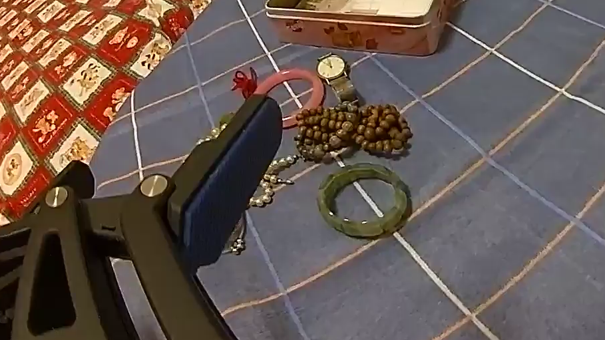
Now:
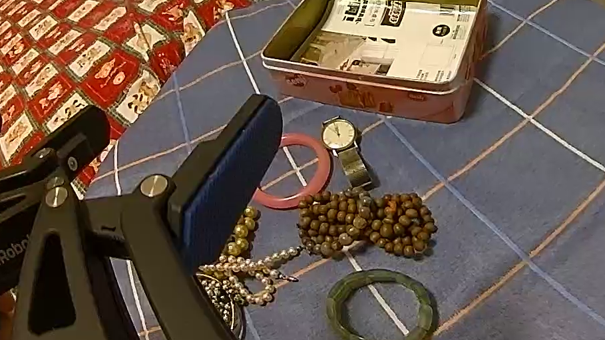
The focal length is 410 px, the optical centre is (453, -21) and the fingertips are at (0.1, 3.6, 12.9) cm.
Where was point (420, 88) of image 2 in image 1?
[399, 22]
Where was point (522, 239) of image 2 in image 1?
[483, 140]
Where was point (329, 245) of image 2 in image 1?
[321, 147]
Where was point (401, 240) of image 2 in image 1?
[382, 142]
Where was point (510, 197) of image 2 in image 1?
[474, 109]
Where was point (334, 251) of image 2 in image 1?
[325, 154]
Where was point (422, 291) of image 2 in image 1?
[398, 181]
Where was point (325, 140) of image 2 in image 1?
[319, 72]
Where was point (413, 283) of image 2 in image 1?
[391, 175]
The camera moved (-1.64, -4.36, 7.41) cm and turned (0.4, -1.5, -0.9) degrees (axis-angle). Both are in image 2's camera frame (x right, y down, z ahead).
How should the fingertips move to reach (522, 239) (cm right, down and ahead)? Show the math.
Same point in image 1: (483, 140)
Lens distortion: too large to triangulate
Depth by eye: about 23.2 cm
Right of the camera: about 4.6 cm
Down from the camera: about 17.4 cm
Offset = (right, down, depth) - fingertips = (4.6, 17.4, 23.2) - (0.1, 3.6, 12.9) = (4.5, 13.8, 10.3) cm
Would the fingertips close on that exact spot? no
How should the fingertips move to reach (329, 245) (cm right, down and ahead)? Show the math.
Same point in image 1: (321, 147)
Lens distortion: too large to triangulate
Depth by eye: about 22.3 cm
Right of the camera: about -8.3 cm
Down from the camera: about 17.8 cm
Offset = (right, down, depth) - fingertips = (-8.3, 17.8, 22.3) - (0.1, 3.6, 12.9) = (-8.4, 14.2, 9.4) cm
Would the fingertips close on that exact spot? no
